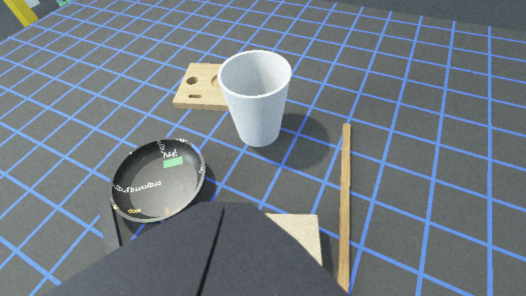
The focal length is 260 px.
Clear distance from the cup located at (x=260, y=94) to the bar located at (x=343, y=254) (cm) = 8.5
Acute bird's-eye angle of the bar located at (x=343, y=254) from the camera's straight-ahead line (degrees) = 15
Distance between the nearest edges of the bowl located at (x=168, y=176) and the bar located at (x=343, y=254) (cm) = 15.8
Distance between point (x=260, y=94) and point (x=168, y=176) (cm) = 16.3
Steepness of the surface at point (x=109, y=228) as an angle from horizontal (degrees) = 1
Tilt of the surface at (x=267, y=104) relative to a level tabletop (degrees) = 83
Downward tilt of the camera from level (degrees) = 54
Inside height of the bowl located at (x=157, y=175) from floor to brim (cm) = 2.2
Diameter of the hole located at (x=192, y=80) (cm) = 2.1
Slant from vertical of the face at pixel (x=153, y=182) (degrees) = 90
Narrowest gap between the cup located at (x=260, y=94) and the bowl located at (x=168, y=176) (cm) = 5.7
